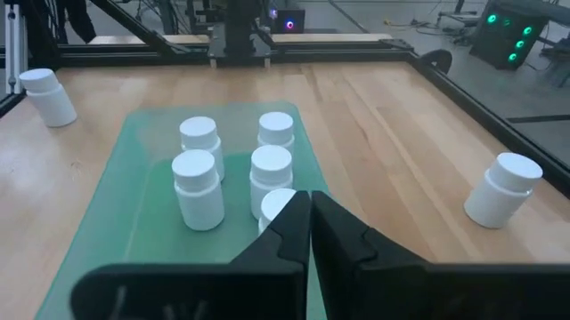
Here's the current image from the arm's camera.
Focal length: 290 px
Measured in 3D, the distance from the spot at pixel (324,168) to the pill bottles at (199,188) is 16.4 centimetres.
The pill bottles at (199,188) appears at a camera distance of 24.3 centimetres.
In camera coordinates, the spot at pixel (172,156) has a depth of 35.3 centimetres.
